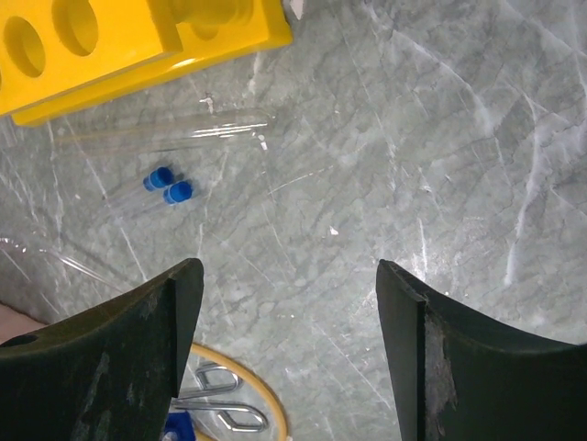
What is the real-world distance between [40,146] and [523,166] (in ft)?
1.13

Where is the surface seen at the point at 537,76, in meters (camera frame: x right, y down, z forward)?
(0.104, -0.061, 0.165)

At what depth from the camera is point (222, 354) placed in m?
0.34

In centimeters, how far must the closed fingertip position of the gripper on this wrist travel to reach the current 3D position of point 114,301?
6.4

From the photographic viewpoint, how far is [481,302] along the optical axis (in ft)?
0.72

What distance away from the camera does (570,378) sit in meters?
0.04

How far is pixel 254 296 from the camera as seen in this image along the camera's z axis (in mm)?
292

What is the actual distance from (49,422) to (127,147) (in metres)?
0.25

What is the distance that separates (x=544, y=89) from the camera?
0.543ft

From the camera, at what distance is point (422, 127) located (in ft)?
0.63

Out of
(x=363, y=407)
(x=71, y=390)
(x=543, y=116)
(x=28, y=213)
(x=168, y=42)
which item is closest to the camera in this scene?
(x=71, y=390)

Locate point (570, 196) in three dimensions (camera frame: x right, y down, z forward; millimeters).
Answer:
(128, -11, 178)

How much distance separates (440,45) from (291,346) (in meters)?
0.22

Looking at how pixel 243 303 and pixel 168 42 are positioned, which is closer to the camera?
pixel 168 42

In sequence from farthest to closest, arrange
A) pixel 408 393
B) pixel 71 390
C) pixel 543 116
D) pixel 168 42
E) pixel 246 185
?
pixel 246 185 → pixel 543 116 → pixel 168 42 → pixel 408 393 → pixel 71 390

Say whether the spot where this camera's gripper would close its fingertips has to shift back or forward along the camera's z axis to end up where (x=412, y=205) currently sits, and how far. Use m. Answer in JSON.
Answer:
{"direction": "forward", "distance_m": 0.063}

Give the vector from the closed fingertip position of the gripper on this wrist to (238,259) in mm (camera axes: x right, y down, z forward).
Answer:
(-38, 10, 135)

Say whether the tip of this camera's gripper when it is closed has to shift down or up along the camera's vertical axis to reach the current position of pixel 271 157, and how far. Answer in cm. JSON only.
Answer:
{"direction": "up", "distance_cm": 5.5}

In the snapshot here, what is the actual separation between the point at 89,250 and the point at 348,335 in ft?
0.79

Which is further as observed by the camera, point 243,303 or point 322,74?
point 243,303

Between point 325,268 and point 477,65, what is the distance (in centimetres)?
14.2

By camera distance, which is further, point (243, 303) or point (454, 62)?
point (243, 303)

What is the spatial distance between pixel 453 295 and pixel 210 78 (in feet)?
0.61

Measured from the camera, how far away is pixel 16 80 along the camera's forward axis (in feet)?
0.55

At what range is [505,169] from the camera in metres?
0.18

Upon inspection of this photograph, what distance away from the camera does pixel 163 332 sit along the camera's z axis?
0.11 m

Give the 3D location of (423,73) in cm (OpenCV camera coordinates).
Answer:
(6.1, -6.8, 18.3)
